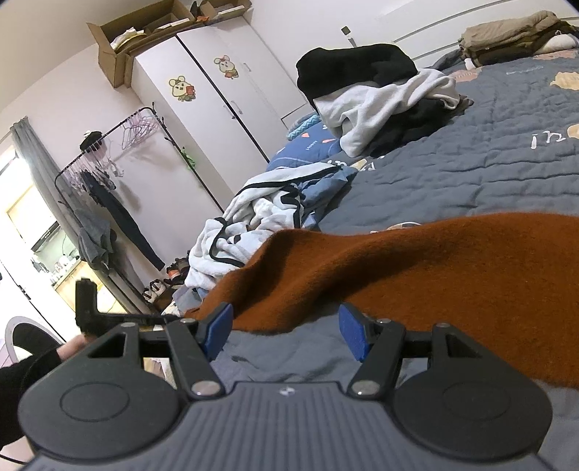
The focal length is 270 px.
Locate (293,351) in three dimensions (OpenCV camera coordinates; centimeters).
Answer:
(0.4, 13.2, 29.4)

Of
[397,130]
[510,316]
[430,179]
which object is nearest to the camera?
[510,316]

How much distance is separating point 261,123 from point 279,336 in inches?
84.15

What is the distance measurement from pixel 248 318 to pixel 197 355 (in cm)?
31.9

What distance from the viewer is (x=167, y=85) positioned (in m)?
1.727

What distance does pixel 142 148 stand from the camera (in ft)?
6.786

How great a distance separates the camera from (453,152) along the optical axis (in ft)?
1.430

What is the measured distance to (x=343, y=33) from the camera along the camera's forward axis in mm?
1661

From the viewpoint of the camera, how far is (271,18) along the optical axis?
190.4cm

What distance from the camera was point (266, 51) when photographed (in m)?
2.187

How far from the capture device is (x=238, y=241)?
506 millimetres

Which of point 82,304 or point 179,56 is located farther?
point 179,56

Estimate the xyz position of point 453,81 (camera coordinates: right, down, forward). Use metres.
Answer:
(0.446, -0.423, 0.559)

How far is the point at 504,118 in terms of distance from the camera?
1.362 ft

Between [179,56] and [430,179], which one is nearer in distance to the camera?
[430,179]

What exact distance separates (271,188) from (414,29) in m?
1.599

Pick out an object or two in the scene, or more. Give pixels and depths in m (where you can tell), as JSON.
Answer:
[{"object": "clothes rack", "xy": [106, 180], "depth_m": 1.687}, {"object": "black sleeve", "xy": [22, 384]}, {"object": "black garment", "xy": [355, 67], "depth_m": 0.655}]

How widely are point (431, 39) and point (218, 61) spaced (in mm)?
1667
